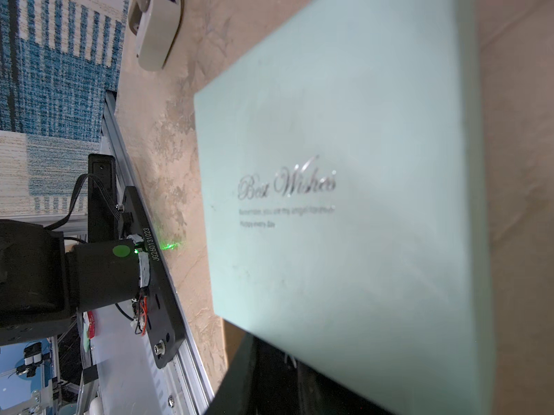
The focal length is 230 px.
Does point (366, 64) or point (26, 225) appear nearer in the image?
point (366, 64)

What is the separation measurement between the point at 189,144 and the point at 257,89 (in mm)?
136

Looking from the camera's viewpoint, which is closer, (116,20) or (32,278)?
(32,278)

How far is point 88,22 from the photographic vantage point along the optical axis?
343 millimetres

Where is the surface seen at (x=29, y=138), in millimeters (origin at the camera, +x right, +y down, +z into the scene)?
(-421, -110, 394)

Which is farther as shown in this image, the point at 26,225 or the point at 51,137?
the point at 51,137

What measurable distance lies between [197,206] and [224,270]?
10.5cm

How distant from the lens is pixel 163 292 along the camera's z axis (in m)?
0.23

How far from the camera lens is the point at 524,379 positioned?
0.06 metres

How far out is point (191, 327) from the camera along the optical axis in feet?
0.66

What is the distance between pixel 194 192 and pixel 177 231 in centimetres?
4.8

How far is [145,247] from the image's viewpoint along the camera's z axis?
0.25 m

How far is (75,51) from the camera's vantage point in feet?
1.17

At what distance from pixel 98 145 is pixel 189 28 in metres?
0.40

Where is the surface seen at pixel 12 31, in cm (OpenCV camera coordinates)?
(-35.5, -22.0, 30.9)

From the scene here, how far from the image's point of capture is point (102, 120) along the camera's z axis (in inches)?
17.22

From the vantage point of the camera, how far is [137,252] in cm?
24.8
